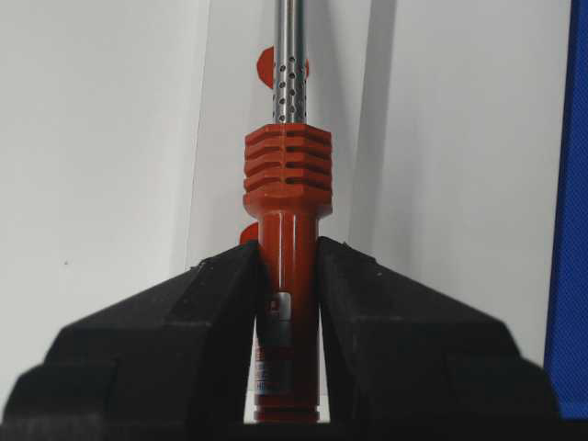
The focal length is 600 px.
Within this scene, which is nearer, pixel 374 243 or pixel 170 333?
pixel 170 333

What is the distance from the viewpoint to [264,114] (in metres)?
0.21

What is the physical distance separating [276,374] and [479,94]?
0.15 metres

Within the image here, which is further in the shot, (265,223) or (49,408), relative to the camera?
(265,223)

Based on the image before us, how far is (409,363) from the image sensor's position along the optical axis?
7.6cm

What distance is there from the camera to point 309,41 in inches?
8.34

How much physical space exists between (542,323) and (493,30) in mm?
120

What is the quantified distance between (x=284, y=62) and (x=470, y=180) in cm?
10.9

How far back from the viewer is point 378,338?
8.0 centimetres

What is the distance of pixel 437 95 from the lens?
23.7cm

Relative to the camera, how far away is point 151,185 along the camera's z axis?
0.732ft

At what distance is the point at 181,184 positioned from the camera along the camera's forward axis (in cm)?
22.3

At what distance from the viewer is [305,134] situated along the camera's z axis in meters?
0.16

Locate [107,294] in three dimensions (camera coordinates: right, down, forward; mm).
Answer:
(-67, 24, 221)

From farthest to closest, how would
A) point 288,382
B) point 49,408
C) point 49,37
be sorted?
point 49,37 → point 288,382 → point 49,408

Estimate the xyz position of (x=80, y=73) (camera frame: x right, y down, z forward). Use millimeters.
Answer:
(-78, -58, 221)

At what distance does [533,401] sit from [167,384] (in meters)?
0.04

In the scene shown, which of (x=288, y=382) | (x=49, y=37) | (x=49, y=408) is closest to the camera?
(x=49, y=408)

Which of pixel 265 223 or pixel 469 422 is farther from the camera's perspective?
pixel 265 223

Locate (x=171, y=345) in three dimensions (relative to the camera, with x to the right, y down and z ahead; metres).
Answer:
(-0.015, 0.015, 0.078)

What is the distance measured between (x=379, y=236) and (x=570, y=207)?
82 millimetres

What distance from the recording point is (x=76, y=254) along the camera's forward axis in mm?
220

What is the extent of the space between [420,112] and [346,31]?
4.5cm
